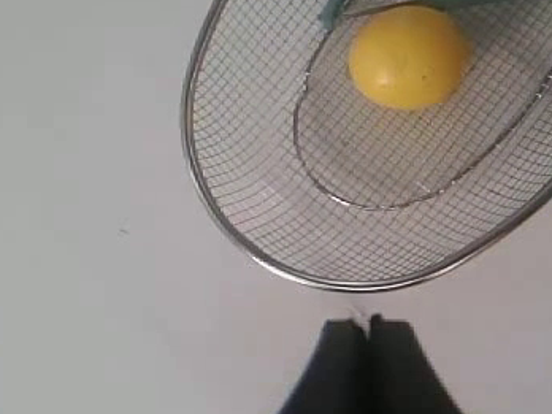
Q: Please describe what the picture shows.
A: The picture shows a metal mesh basket on a pale surface, holding a yellow, lemon-like object and part of a teal item, with a dark gripper at the bottom edge.
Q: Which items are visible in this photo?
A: A wire mesh basket, a round yellow object, part of a teal object, a pale surface and dark gripper fingers are visible.
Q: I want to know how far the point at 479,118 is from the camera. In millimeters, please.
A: Close to 433mm.
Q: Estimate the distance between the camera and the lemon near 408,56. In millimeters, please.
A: I'd estimate 395mm.
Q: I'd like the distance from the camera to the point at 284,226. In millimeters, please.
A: It's about 455mm away.
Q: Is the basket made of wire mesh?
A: Yes, the basket is made of wire mesh.
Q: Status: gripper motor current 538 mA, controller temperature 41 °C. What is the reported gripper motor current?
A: The reported gripper motor current is 538 mA.
